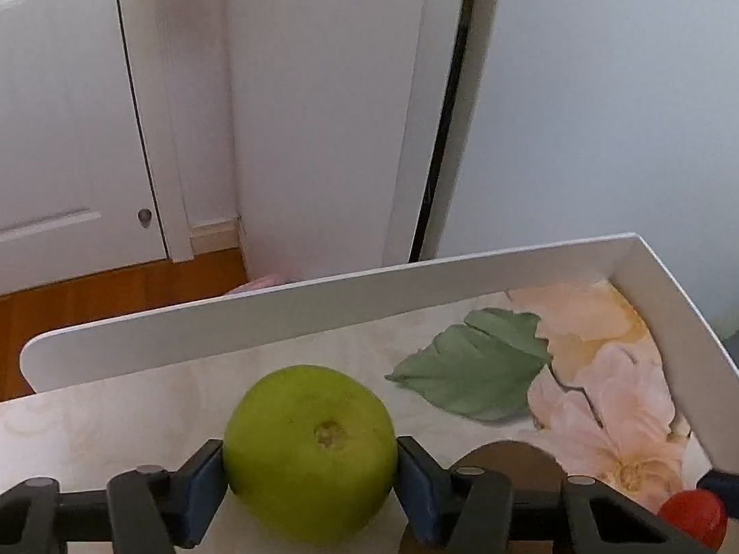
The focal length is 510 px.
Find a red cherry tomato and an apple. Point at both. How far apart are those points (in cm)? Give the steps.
Red cherry tomato: at (697, 512), depth ~ 13.3 cm
Apple: at (308, 442), depth ~ 12.5 cm
Offset across the image ~ 14.2 cm
Depth offset = 13.3 - 12.5 = 0.8 cm
Distance = sqrt(offset across the image**2 + depth offset**2) = sqrt(14.2**2 + 0.8**2) = 14.2 cm
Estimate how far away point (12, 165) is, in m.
0.923
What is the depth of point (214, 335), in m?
0.183
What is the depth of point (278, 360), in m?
0.193
